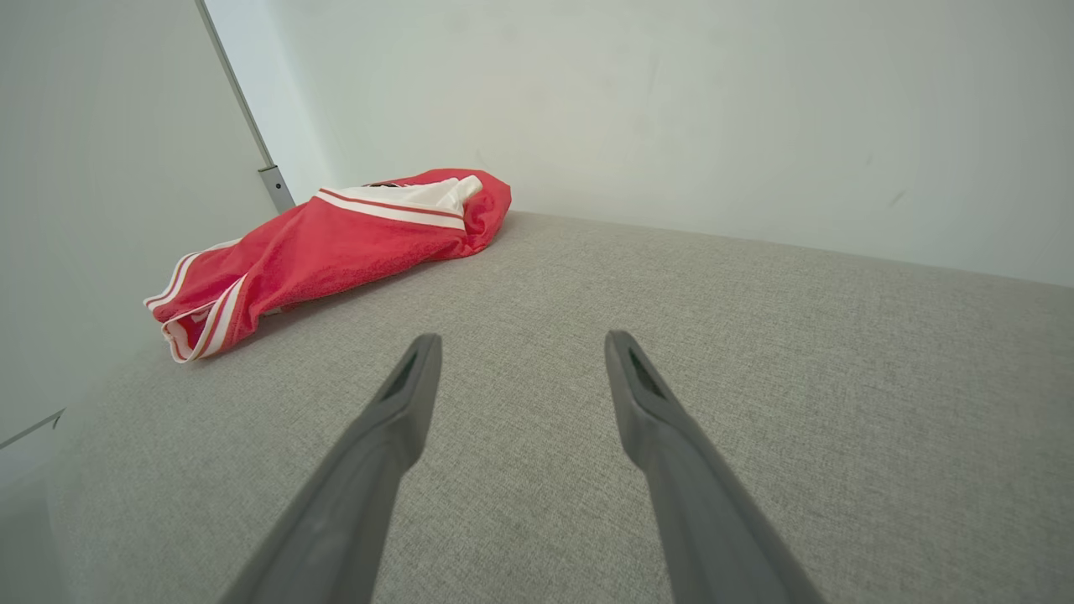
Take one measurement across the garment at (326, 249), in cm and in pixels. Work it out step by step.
True span ≈ 34.9 cm
Endpoints: (153, 317), (501, 181)
Span in pixels = √((501 - 153)² + (317 - 181)²) = 374 px
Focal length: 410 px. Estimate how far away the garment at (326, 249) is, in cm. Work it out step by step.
Depth = focal length · true span / span in pixels = 410 · 34.9 / 374 = 38.3 cm
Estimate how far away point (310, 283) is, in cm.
33.1
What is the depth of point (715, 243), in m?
0.337
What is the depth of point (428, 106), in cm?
72.9
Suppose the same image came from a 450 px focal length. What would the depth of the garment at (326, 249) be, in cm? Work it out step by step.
Depth = focal length · true span / span in pixels = 450 · 34.9 / 374 = 42.0 cm
